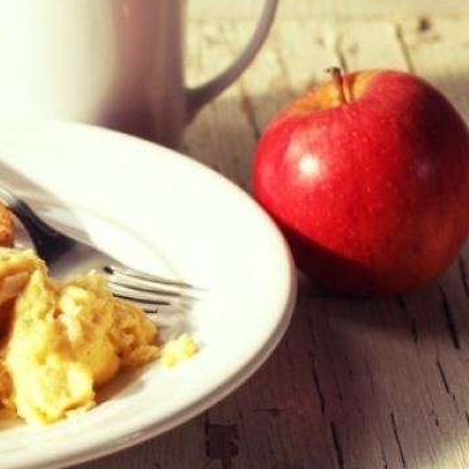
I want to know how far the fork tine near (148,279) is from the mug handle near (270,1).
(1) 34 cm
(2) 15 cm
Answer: (2)
